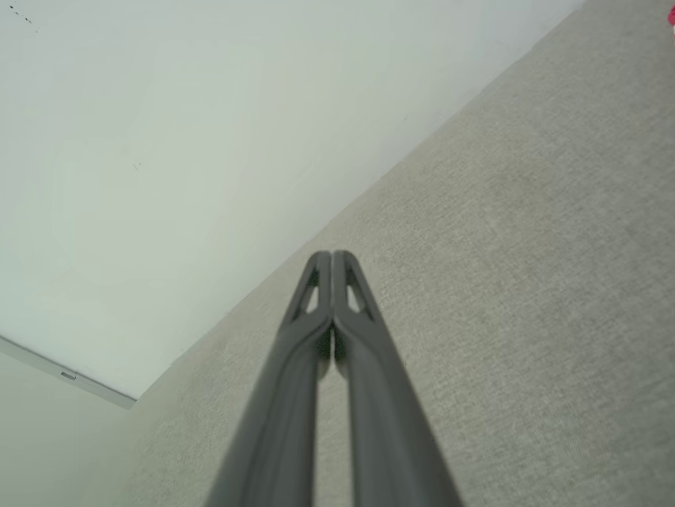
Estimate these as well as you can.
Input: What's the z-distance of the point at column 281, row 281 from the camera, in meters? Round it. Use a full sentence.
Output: From where the picture was taken, the point at column 281, row 281 is about 0.50 m away.
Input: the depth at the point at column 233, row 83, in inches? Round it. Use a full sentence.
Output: The depth of the point at column 233, row 83 is 23 in.
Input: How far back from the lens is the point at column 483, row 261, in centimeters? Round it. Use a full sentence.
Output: The range from the camera to the point at column 483, row 261 is 25 cm.
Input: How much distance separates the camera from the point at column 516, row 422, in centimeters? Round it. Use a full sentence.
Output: The point at column 516, row 422 lies at roughly 18 cm from the camera.
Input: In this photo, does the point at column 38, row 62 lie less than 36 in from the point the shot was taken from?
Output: yes
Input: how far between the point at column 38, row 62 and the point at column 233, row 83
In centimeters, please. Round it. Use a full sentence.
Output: The Euclidean distance from the point at column 38, row 62 to the point at column 233, row 83 measures 30 cm.
